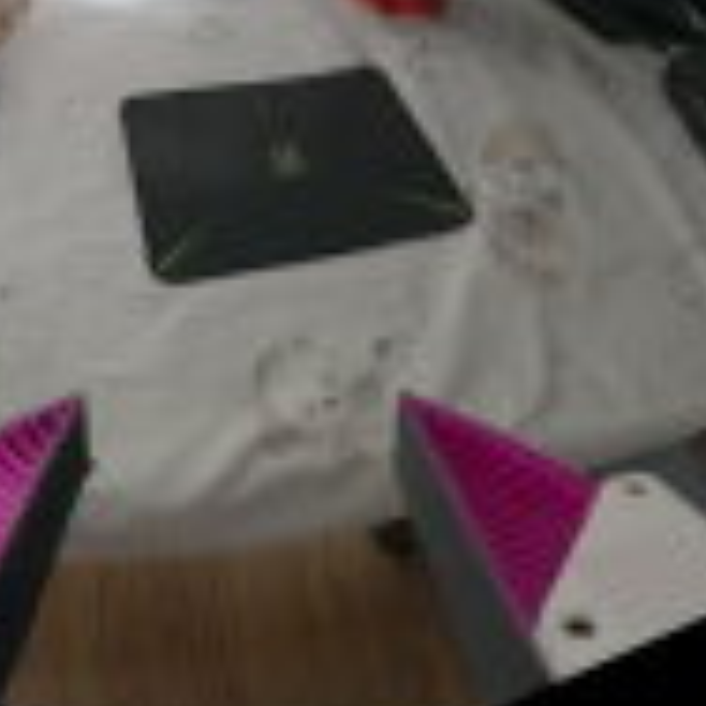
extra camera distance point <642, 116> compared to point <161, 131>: 13.4 centimeters
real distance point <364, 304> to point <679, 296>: 27.3 centimeters
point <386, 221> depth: 49.0 centimeters
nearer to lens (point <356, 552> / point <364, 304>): point <364, 304>
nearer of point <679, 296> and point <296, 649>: point <679, 296>
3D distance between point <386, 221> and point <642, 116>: 35.4 centimeters
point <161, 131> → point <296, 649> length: 89.6 centimeters
